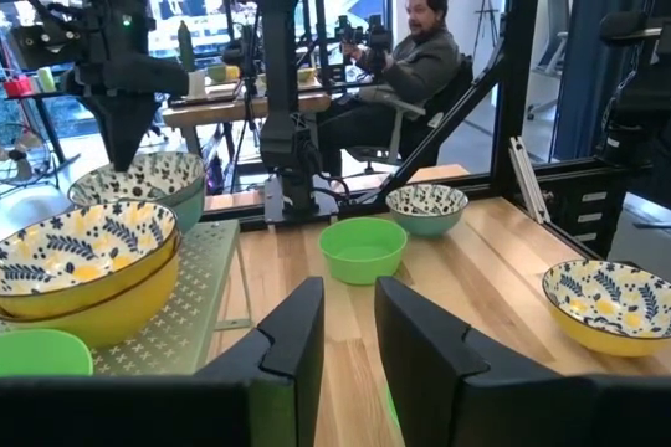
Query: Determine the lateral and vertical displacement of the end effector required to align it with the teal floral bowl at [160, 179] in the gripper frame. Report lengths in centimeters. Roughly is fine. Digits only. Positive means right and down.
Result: (-17, 4)
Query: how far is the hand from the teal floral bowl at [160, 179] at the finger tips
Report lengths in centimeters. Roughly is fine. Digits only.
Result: 35
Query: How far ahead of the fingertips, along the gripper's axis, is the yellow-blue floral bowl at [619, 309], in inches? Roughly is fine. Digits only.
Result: 10
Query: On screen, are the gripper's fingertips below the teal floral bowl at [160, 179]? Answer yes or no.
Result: yes
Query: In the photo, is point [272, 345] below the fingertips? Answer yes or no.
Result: yes
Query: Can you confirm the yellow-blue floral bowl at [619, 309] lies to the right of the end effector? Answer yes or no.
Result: yes
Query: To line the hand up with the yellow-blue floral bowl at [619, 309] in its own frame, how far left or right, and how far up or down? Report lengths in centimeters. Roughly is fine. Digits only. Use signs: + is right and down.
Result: (31, 17)
